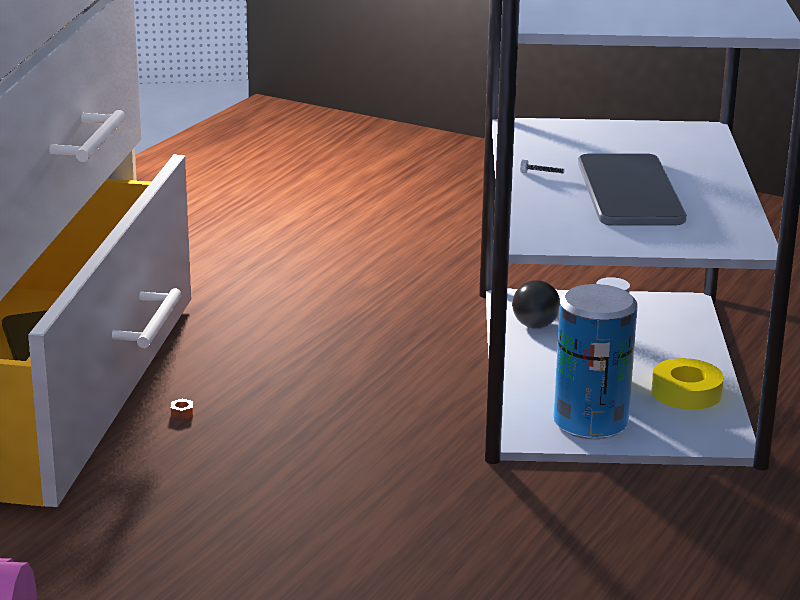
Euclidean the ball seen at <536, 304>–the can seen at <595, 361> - 0.21 m
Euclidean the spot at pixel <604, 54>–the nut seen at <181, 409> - 0.80 m
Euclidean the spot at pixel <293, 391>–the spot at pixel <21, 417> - 0.31 m
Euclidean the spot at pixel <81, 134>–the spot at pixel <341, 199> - 0.56 m
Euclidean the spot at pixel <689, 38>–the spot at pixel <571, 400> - 0.34 m
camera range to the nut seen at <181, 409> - 1.56 m
